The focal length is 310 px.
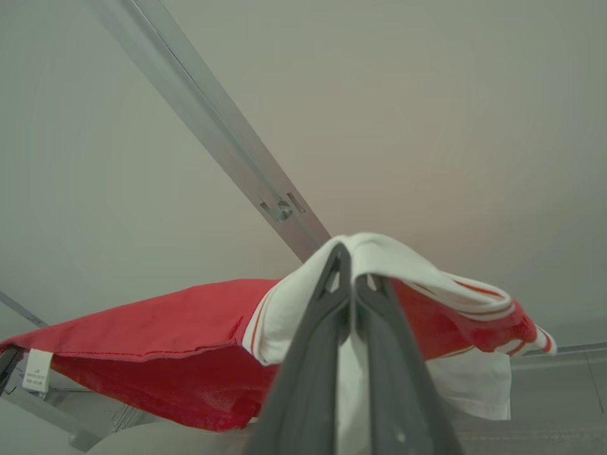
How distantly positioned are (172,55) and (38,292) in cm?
84.1

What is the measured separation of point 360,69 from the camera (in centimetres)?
30.6

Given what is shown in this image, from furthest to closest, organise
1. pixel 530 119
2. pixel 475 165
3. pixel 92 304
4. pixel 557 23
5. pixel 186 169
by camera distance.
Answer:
pixel 92 304, pixel 186 169, pixel 475 165, pixel 530 119, pixel 557 23

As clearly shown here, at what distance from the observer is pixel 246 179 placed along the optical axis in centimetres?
44.0

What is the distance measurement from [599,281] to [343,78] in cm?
41.4

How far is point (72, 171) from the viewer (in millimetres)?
539

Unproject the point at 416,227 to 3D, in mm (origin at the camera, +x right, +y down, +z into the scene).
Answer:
(150, 1, 401)

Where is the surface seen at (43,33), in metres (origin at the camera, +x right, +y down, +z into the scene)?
(-0.312, -0.234, 0.395)

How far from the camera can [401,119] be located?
322mm

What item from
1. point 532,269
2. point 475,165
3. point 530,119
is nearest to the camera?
point 530,119

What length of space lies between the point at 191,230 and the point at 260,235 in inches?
4.96

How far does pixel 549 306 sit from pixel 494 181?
231mm

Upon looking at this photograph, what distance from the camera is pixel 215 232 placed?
0.529m

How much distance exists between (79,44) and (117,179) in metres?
0.195

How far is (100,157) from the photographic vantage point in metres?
0.500

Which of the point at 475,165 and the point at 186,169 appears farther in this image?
the point at 186,169

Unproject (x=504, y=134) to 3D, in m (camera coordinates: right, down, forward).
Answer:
(0.205, -0.096, 0.295)

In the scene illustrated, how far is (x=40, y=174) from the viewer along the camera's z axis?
57.0 centimetres

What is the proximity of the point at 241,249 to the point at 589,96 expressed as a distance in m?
0.489

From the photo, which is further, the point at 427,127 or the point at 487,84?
the point at 427,127

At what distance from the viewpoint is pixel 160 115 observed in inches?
16.47

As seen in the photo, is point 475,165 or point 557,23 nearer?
point 557,23

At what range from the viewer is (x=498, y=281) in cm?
41.1
